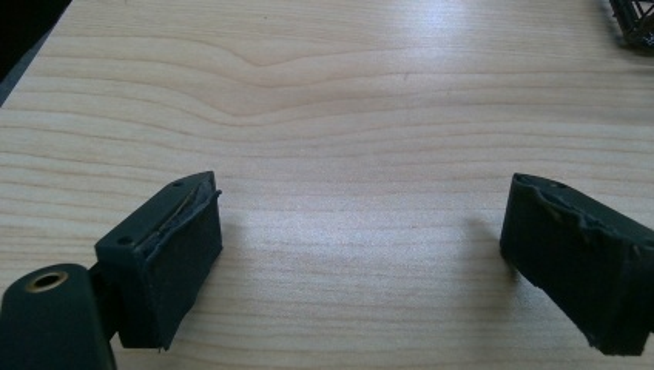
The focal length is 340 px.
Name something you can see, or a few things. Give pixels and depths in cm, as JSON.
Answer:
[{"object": "basket", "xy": [634, 22], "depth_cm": 13.4}]

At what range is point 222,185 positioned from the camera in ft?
0.362

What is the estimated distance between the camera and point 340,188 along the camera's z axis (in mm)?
110

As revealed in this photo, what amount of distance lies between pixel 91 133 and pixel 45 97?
0.091 ft

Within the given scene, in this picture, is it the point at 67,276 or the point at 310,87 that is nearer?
the point at 67,276

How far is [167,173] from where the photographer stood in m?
0.112

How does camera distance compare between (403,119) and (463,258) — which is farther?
(403,119)

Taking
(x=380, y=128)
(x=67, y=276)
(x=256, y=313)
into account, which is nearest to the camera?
(x=67, y=276)

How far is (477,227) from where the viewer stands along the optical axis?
0.342 feet

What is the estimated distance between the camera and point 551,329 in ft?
0.299

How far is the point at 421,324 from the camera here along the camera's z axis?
92mm

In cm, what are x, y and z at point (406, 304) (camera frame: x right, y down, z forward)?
(2.2, 3.4, 9.4)

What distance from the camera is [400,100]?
0.126 m

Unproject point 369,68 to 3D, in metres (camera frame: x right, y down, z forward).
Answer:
(0.017, -0.046, 0.133)

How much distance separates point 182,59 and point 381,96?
81 mm

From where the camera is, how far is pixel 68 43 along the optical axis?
0.138m

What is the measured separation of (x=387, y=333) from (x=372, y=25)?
121 millimetres

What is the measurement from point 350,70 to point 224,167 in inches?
2.45
